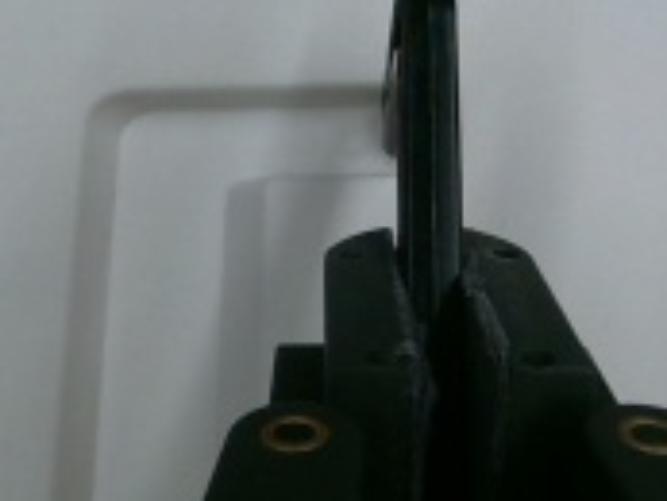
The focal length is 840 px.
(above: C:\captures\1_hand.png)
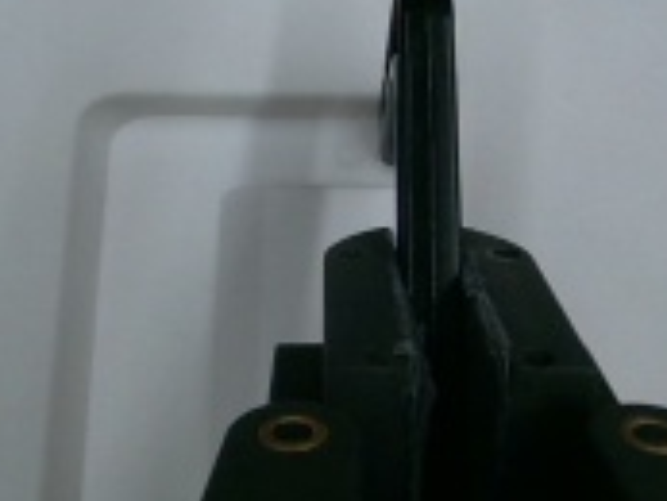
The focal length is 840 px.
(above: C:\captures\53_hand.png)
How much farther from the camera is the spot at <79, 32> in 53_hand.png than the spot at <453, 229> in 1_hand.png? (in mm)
46 millimetres.
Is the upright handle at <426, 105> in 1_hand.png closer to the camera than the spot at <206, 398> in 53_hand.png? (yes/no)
Yes.
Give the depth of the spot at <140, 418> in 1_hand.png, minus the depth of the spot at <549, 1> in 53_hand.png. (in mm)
-25 millimetres.
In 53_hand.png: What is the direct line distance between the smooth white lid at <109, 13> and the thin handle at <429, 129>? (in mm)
69 millimetres.
